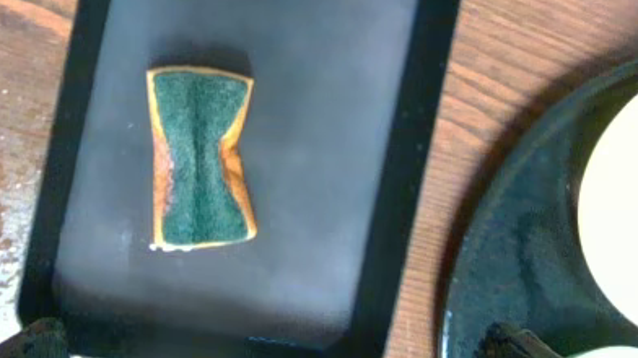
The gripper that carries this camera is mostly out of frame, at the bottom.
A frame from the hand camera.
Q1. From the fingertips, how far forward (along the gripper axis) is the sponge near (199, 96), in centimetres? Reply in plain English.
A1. Projected onto the approach axis, the distance from the fingertips to the sponge near (199, 96) comes to 18.2 centimetres.

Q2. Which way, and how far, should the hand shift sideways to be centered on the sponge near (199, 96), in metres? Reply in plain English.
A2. To be in line with the sponge near (199, 96), the fingertips should slide 0.038 metres left.

